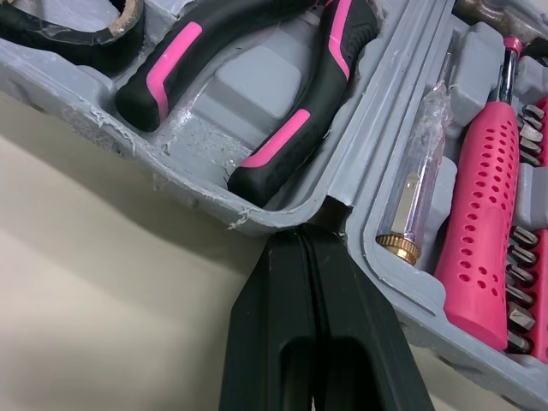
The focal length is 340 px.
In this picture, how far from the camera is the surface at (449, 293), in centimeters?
9.3 cm

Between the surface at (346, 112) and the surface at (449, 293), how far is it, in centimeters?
6.2 cm

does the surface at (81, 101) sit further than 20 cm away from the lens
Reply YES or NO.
NO

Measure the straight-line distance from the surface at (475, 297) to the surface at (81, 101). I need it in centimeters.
11.3 cm

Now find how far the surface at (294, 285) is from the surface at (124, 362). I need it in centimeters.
4.7 cm

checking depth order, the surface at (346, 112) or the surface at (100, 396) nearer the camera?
the surface at (100, 396)

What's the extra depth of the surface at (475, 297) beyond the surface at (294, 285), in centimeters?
2.5 cm

